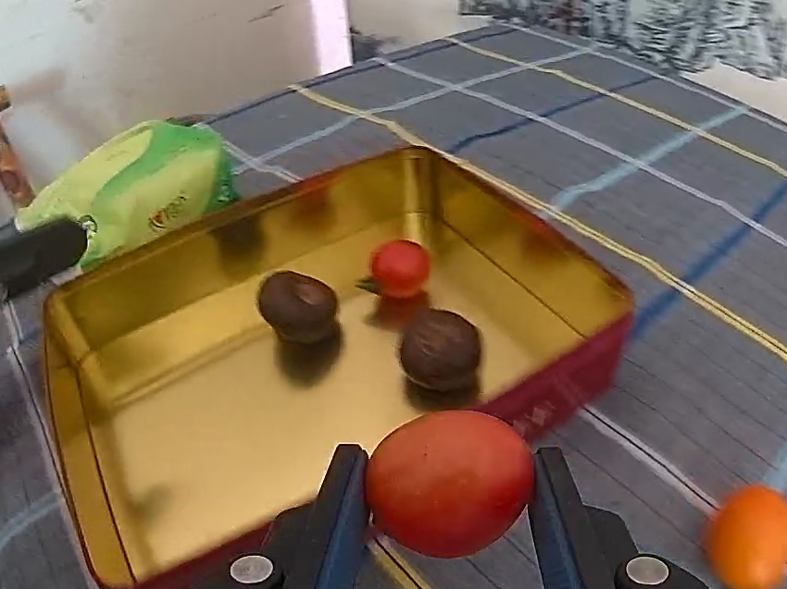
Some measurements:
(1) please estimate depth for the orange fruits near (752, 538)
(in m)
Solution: 0.171 m
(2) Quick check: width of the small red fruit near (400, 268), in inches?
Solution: 1.2 in
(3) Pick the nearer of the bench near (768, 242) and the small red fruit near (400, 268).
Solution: the small red fruit
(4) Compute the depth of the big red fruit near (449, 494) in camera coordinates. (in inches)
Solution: 4.1 in
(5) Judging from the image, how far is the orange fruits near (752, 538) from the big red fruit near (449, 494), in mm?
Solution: 136 mm
